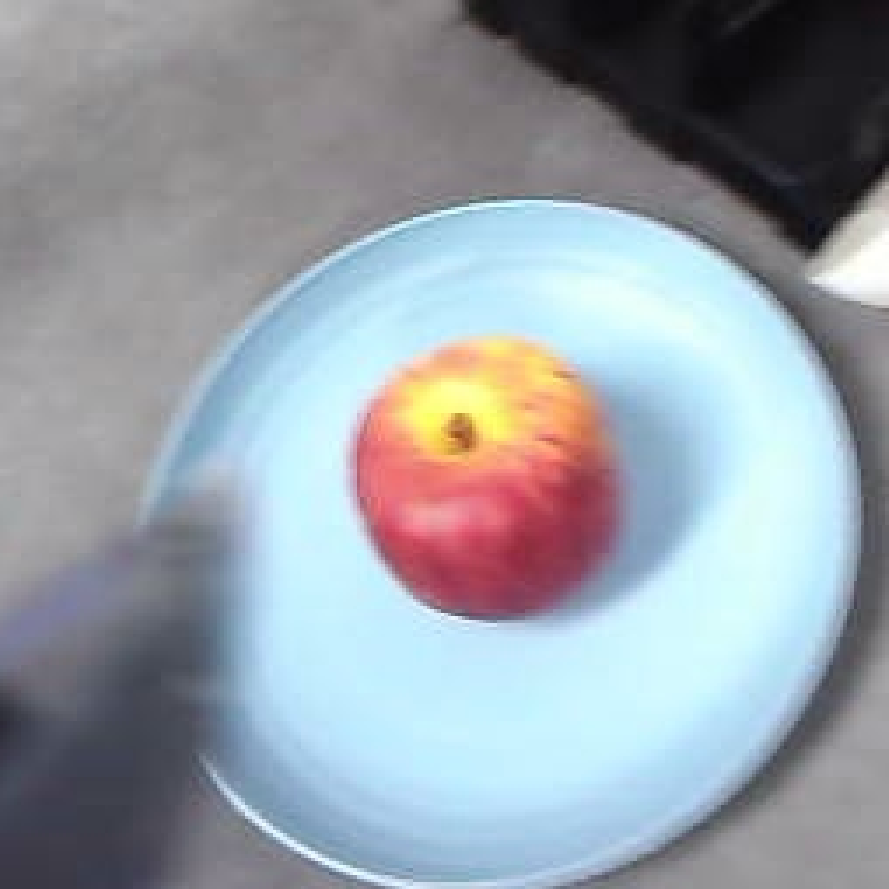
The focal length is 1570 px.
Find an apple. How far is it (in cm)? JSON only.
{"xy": [484, 474], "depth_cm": 39.4}
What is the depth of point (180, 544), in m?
0.113
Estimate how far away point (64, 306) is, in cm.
51.7
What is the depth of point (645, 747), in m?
0.415
